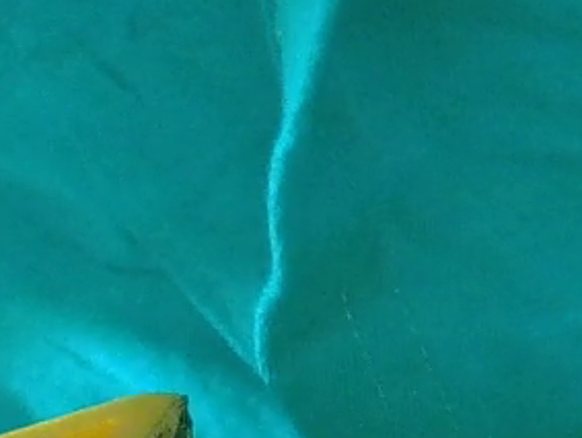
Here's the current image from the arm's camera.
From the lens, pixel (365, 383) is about 111 mm away.
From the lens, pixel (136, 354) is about 132 mm away.
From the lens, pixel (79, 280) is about 136 mm away.
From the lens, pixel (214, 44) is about 138 mm away.
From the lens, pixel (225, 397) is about 128 mm away.
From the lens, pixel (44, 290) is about 136 mm away.
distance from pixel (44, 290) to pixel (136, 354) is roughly 19 mm
